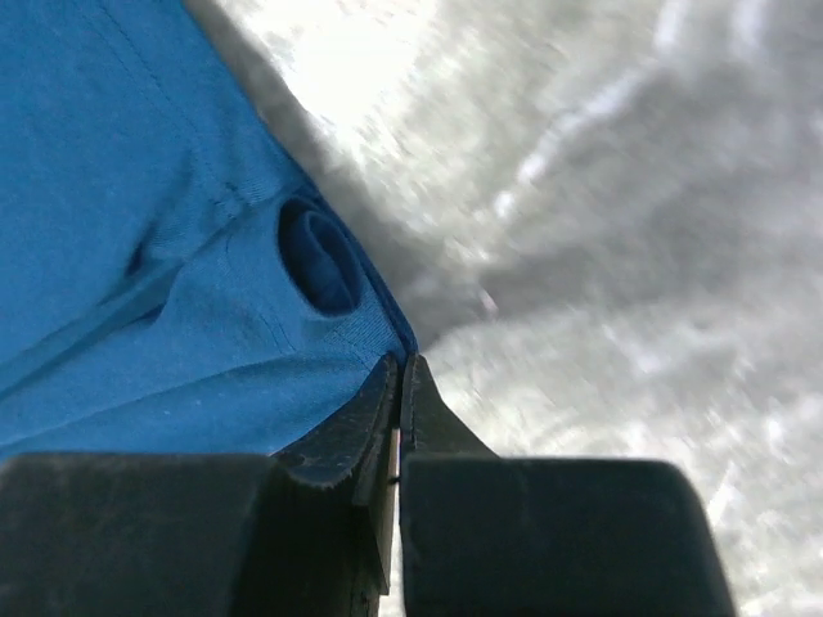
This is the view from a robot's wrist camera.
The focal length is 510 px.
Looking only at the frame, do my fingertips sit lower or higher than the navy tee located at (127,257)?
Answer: In the frame, the fingertips appear lower than the navy tee located at (127,257).
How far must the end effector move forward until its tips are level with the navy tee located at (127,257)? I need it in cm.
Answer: 3.2 cm or so.
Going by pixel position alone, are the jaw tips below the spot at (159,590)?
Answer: No.
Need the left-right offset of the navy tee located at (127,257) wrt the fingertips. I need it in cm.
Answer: For the navy tee located at (127,257): 8.8 cm to the left.
